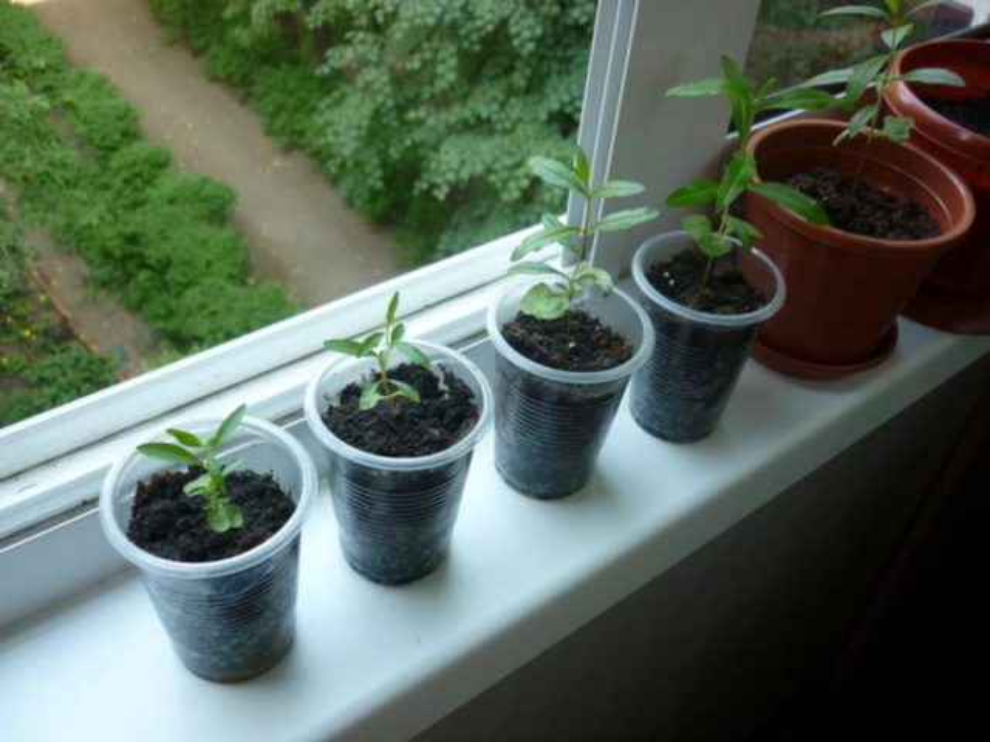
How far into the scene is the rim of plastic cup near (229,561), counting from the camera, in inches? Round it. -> Estimated at 20 inches.
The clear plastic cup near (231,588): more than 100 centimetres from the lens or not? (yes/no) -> No.
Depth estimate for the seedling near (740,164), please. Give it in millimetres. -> I'd say 594 millimetres.
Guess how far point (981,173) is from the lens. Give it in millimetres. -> The camera is 679 millimetres from point (981,173).
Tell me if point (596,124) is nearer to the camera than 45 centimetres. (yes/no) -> No.
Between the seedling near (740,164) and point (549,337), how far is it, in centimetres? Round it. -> 11 centimetres
